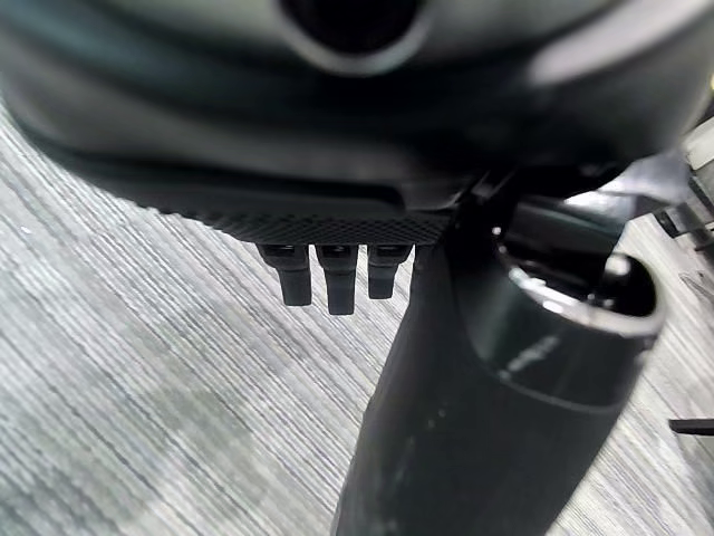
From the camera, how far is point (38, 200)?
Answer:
Somewhere near 22.1 centimetres.
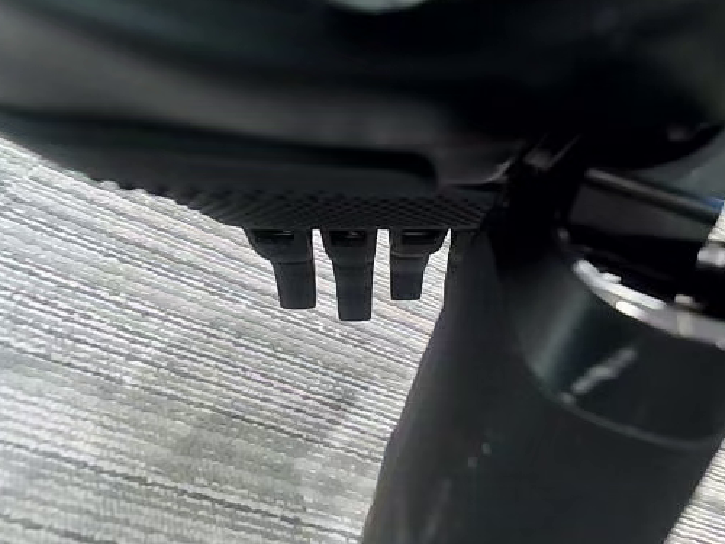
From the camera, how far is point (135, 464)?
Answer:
Somewhere near 18.8 centimetres.
